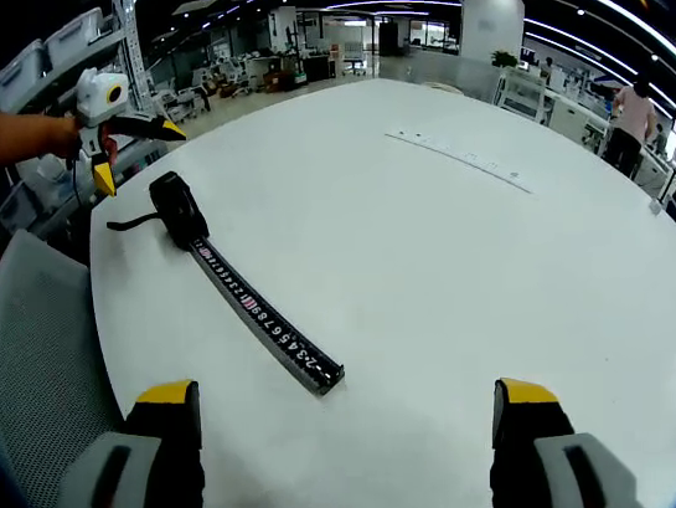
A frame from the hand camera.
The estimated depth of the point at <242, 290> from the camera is 9.1 inches.
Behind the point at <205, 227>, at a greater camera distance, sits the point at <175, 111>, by 118.1 inches.
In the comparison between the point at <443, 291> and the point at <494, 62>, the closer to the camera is the point at <443, 291>.
